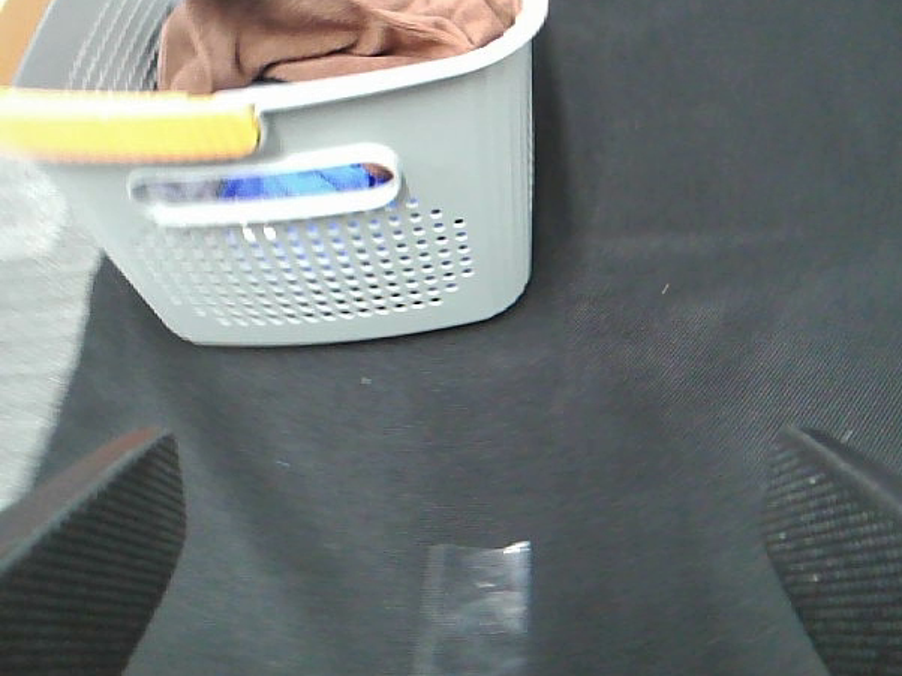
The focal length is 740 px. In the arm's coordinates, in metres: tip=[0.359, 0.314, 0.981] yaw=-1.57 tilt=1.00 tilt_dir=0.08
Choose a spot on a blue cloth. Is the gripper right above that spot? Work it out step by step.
Blue cloth: pixel (291, 186)
Where the gripper would land: below the picture
Offset right in the picture ≈ -0.100 m
Offset up in the picture ≈ 0.195 m
Picture right, in the arm's axes = (cos(yaw), sin(yaw)) = (cos(-1.57), sin(-1.57)) = (0.001, -1.000)
Picture up, in the arm's axes = (-sin(yaw), cos(yaw)) = (1.000, 0.001)
Move = offset right · picture right + offset up · picture up = -0.100 · (0.001, -1.000) + 0.195 · (1.000, 0.001) = (0.195, 0.100) m
Target = tip + move = (0.359, 0.314) + (0.195, 0.100) = (0.554, 0.414) m
Length of the move = √(0.195² + 0.100²) = 0.219 m
Lined up (within 0.02 m)? 0.219 ≥ 0.02, so no
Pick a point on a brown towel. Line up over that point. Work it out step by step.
Brown towel: pixel (345, 20)
Where the gripper would land: below the picture
Offset right in the picture ≈ -0.101 m
Offset up in the picture ≈ 0.372 m
Picture right, in the arm's axes = (cos(yaw), sin(yaw)) = (cos(-1.57), sin(-1.57)) = (0.001, -1.000)
Picture up, in the arm's axes = (-sin(yaw), cos(yaw)) = (1.000, 0.001)
Move = offset right · picture right + offset up · picture up = -0.101 · (0.001, -1.000) + 0.372 · (1.000, 0.001) = (0.372, 0.101) m
Target = tip + move = (0.359, 0.314) + (0.372, 0.101) = (0.731, 0.415) m
Length of the move = √(0.372² + 0.101²) = 0.385 m
Lined up already (within 0.02 m)? 0.385 ≥ 0.02, so no
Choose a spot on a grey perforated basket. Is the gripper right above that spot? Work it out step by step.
Grey perforated basket: pixel (373, 260)
Where the gripper would land: below the picture
Offset right in the picture ≈ -0.071 m
Offset up in the picture ≈ 0.188 m
Picture right, in the arm's axes = (cos(yaw), sin(yaw)) = (cos(-1.57), sin(-1.57)) = (0.001, -1.000)
Picture up, in the arm's axes = (-sin(yaw), cos(yaw)) = (1.000, 0.001)
Move = offset right · picture right + offset up · picture up = -0.071 · (0.001, -1.000) + 0.188 · (1.000, 0.001) = (0.188, 0.071) m
Target = tip + move = (0.359, 0.314) + (0.188, 0.071) = (0.547, 0.385) m
Length of the move = √(0.188² + 0.071²) = 0.201 m
Lined up (within 0.02 m)? 0.201 ≥ 0.02, so no
